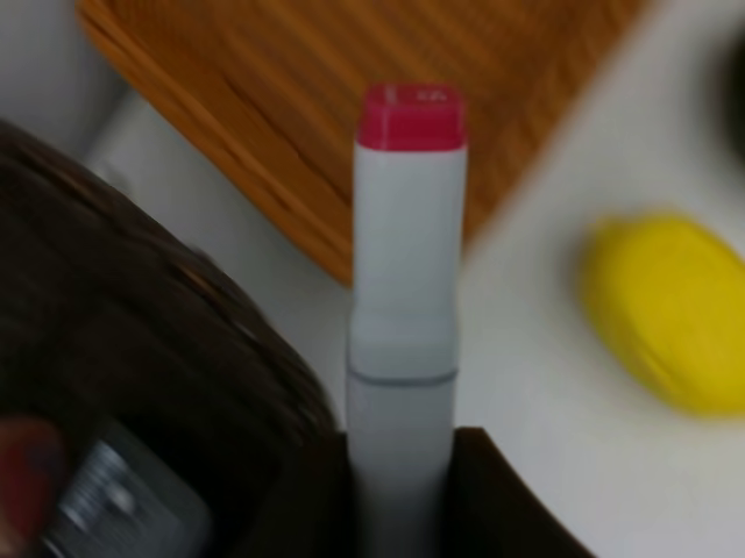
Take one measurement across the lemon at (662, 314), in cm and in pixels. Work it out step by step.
Real size ~ 7.1 cm
Edges: (662, 214), (662, 396)
Size in the image = 396 - 214 = 182 px
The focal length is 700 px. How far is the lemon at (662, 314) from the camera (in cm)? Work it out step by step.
Distance = focal length * real size / size in the image = 700 * 7.1 / 182 = 27.3 cm
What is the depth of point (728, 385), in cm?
26.3
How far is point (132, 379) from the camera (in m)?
0.324
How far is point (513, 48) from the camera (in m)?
0.312
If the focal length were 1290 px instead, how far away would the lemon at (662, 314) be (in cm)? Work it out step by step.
Distance = focal length * real size / size in the image = 1290 * 7.1 / 182 = 50.3 cm
